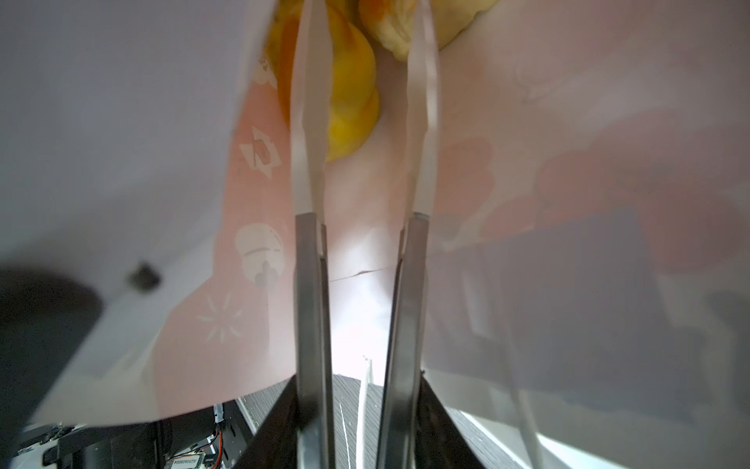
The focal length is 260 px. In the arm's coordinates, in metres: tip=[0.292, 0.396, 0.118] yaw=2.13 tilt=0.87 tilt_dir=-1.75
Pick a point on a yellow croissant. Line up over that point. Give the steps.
Yellow croissant: pixel (352, 93)
Spot straight below the gripper: (355, 386)
Error right in the image ≈ -0.024 m
Error up in the image ≈ 0.124 m
Image right, in the arm's axes = (cos(yaw), sin(yaw)) = (cos(2.13), sin(2.13)) = (-0.531, 0.848)
Image up, in the arm's axes = (-sin(yaw), cos(yaw)) = (-0.848, -0.531)
Move = error right × image right + error up × image up = -0.024 × (-0.531, 0.848) + 0.124 × (-0.848, -0.531) = (-0.092, -0.086) m
Goal = tip + move = (0.292, 0.396) + (-0.092, -0.086) = (0.200, 0.310) m
Distance to move = √((-0.092)² + (-0.086)²) = 0.126 m
Lined up to begin with (within 0.02 m)? 0.126 ≥ 0.02, so no
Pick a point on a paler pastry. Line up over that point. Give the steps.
Paler pastry: pixel (395, 36)
Spot straight below the gripper: (355, 386)
Error right in the image ≈ -0.006 m (measured in the arm's xy plane; from this camera angle, the point appears right of the landing spot)
Error up in the image ≈ 0.152 m
Image right, in the arm's axes = (cos(yaw), sin(yaw)) = (cos(2.13), sin(2.13)) = (-0.531, 0.848)
Image up, in the arm's axes = (-sin(yaw), cos(yaw)) = (-0.848, -0.531)
Move = error right × image right + error up × image up = -0.006 × (-0.531, 0.848) + 0.152 × (-0.848, -0.531) = (-0.126, -0.086) m
Goal = tip + move = (0.292, 0.396) + (-0.126, -0.086) = (0.166, 0.310) m
Distance to move = √((-0.126)² + (-0.086)²) = 0.153 m
Lined up to begin with (within 0.02 m)? 0.153 ≥ 0.02, so no
